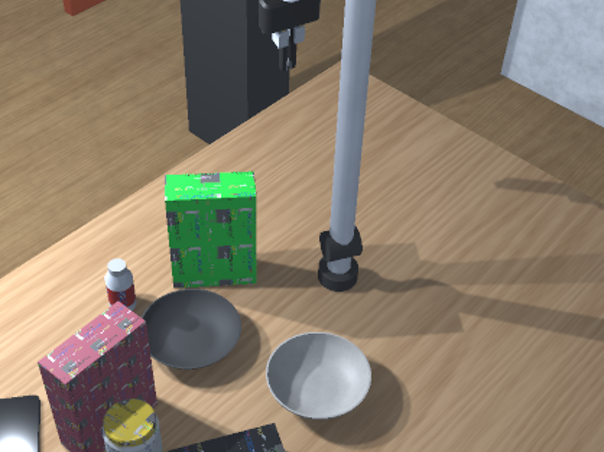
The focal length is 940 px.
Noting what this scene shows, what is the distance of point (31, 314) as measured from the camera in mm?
1615

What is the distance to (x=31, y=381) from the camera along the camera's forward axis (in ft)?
4.97

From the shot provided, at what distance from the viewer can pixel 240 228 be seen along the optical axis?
1.58 m

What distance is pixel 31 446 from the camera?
4.668 ft

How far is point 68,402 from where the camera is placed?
129.5cm

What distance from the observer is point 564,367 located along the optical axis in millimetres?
1573

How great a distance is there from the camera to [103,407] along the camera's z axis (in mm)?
1368

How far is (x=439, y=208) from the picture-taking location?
1837mm

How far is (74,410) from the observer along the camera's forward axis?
1.31 m
